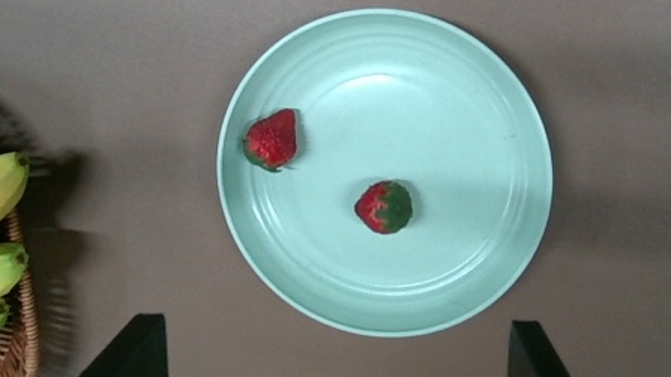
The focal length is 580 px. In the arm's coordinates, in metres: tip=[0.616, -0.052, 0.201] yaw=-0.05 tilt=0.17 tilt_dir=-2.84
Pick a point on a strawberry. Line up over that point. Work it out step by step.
Strawberry: pixel (382, 208)
Where the gripper would land: (408, 191)
Offset right in the picture ≈ -0.014 m
Offset up in the picture ≈ -0.007 m
Picture right, in the arm's axes = (cos(yaw), sin(yaw)) = (cos(-0.05), sin(-0.05)) = (0.999, -0.050)
Picture up, in the arm's axes = (-sin(yaw), cos(yaw)) = (0.050, 0.999)
Move = offset right × picture right + offset up × picture up = -0.014 × (0.999, -0.050) + (-0.007) × (0.050, 0.999) = (-0.014, -0.006) m
New position = tip + move = (0.616, -0.052) + (-0.014, -0.006) = (0.602, -0.058) m
Length of the move = √((-0.014)² + (-0.006)²) = 0.015 m
Lined up before the move (within 0.02 m)? 0.015 < 0.02, so yes
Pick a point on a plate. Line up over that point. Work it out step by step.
Plate: pixel (398, 96)
Where the gripper would land: (408, 191)
Offset right in the picture ≈ -0.006 m
Offset up in the picture ≈ 0.055 m
Picture right, in the arm's axes = (cos(yaw), sin(yaw)) = (cos(-0.05), sin(-0.05)) = (0.999, -0.050)
Picture up, in the arm's axes = (-sin(yaw), cos(yaw)) = (0.050, 0.999)
Move = offset right × picture right + offset up × picture up = -0.006 × (0.999, -0.050) + 0.055 × (0.050, 0.999) = (-0.003, 0.055) m
New position = tip + move = (0.616, -0.052) + (-0.003, 0.055) = (0.613, 0.003) m
Length of the move = √((-0.003)² + 0.055²) = 0.055 m
Lined up before the move (within 0.02 m)? 0.055 ≥ 0.02, so no
